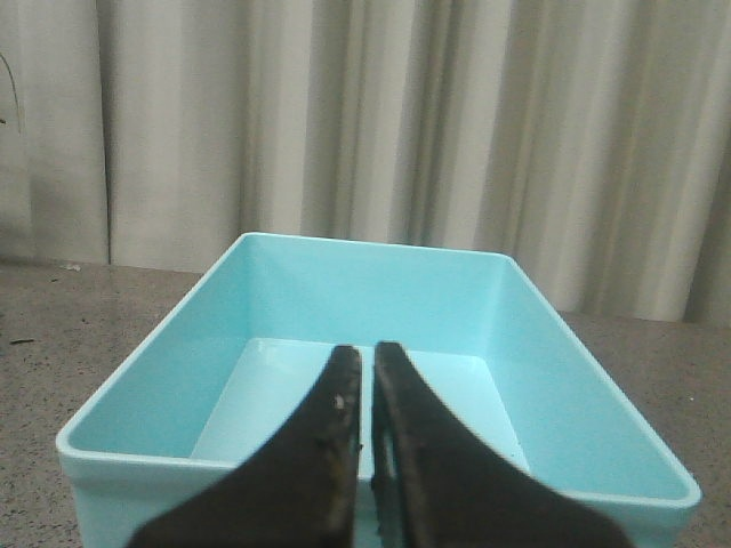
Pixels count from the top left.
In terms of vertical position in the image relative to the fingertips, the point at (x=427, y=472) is further down.
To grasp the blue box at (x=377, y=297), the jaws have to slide right.
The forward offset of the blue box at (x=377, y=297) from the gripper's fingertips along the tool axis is 36.1 cm.
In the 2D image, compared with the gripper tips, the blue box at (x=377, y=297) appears higher.
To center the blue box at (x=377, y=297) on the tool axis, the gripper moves 1.5 cm to the right and 14.4 cm down.
